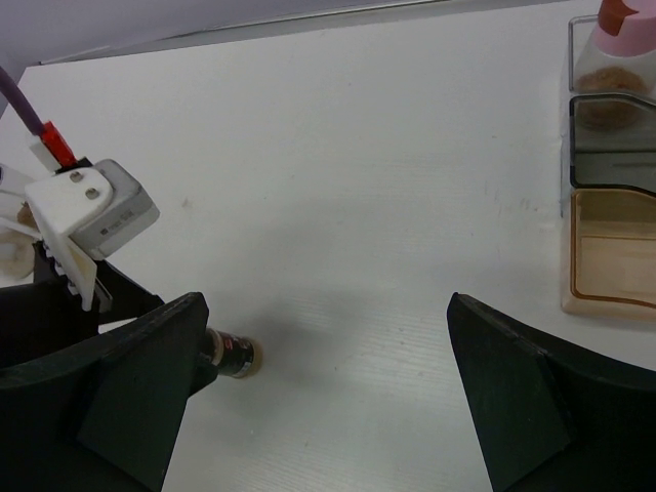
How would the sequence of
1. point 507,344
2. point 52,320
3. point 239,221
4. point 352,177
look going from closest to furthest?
point 507,344
point 52,320
point 352,177
point 239,221

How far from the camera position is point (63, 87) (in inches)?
26.86

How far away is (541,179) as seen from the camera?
35.8 cm

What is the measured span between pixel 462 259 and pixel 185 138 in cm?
38.5

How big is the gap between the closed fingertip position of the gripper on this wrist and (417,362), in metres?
0.219

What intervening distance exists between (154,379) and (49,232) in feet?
0.423

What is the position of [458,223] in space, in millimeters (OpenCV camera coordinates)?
(123, -19, 369)

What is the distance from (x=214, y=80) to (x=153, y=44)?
0.193 meters

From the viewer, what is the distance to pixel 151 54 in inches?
24.73

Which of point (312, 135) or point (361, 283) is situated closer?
point (361, 283)

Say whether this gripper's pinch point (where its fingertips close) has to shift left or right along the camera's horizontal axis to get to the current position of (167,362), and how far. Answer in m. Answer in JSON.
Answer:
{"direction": "left", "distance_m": 0.045}

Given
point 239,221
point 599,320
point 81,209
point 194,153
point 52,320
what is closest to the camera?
point 81,209

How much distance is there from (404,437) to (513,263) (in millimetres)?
169

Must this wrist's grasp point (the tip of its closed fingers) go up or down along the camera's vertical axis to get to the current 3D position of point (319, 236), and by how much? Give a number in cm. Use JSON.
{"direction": "up", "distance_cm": 2.9}

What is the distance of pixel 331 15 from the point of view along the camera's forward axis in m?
0.532

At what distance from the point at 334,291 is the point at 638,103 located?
285 mm

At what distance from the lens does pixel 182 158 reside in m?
0.520

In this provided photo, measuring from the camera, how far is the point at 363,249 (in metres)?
0.391

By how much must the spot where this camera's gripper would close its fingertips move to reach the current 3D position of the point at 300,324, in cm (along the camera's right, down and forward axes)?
(-2.2, 5.5, 23.6)

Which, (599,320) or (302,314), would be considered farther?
(302,314)

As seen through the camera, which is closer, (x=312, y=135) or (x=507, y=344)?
(x=507, y=344)

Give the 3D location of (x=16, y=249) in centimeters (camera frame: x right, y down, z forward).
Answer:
(-40.3, 0.7, 52.3)

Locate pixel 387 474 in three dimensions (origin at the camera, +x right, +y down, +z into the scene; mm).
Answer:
(50, 181, 316)

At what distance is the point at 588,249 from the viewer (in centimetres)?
32.3

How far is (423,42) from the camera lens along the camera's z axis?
1.498 ft

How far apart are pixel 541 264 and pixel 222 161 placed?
0.364m

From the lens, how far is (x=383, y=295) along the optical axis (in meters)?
0.368
